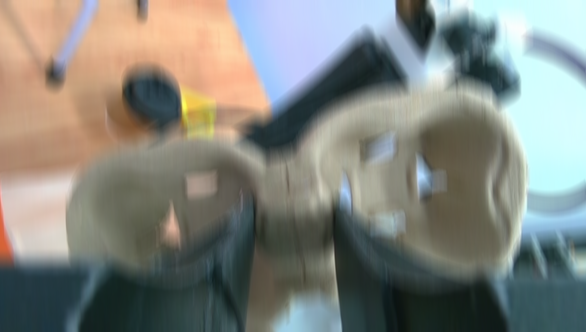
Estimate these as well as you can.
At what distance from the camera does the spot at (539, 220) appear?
70.9 centimetres
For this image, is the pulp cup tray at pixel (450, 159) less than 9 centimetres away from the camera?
No
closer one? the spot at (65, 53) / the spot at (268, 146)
The spot at (268, 146)
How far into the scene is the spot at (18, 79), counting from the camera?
39.6 centimetres
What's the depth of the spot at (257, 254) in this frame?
14.0 centimetres
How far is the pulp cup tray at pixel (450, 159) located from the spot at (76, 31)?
46.2 centimetres
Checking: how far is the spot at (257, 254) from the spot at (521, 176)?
12.3 centimetres
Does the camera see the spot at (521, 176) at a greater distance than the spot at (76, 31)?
No
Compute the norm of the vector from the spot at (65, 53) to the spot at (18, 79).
6.8 centimetres
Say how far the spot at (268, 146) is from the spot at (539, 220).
80.3 centimetres
